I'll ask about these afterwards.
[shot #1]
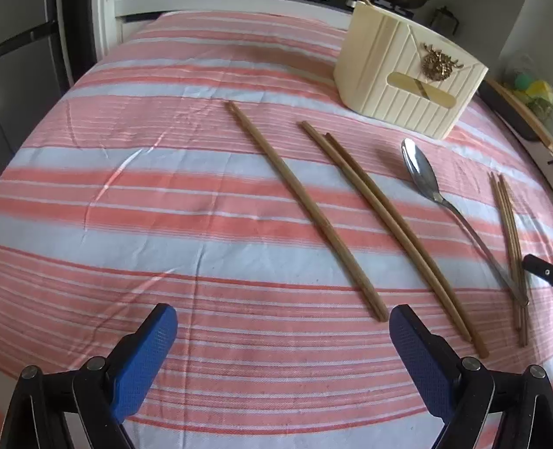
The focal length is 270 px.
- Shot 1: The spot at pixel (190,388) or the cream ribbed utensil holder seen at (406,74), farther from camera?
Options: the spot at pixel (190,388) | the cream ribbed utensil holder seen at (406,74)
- the cream ribbed utensil holder seen at (406,74)
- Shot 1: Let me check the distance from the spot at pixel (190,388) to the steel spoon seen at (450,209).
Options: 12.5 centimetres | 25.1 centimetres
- 25.1 centimetres
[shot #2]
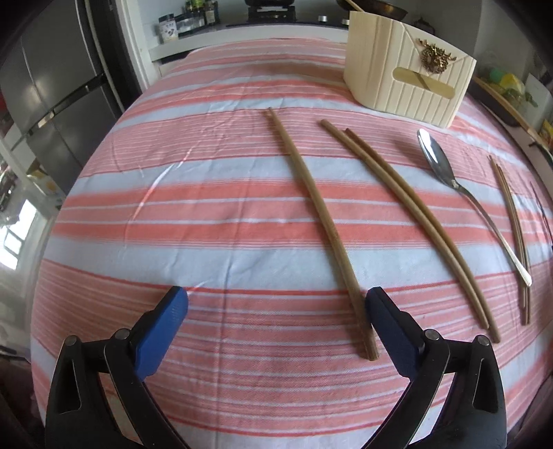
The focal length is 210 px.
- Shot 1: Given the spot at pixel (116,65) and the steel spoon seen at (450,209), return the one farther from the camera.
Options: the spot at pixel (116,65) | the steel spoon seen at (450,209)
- the spot at pixel (116,65)
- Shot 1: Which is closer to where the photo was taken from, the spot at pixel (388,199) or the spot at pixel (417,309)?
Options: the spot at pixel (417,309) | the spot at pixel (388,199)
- the spot at pixel (417,309)
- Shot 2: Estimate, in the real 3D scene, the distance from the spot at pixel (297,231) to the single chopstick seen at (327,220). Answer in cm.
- 2.1 centimetres
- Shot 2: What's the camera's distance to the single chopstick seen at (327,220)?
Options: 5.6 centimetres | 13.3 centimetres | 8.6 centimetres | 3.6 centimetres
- 13.3 centimetres
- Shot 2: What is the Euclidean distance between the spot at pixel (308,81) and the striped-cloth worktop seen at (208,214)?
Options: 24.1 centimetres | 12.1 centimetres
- 24.1 centimetres
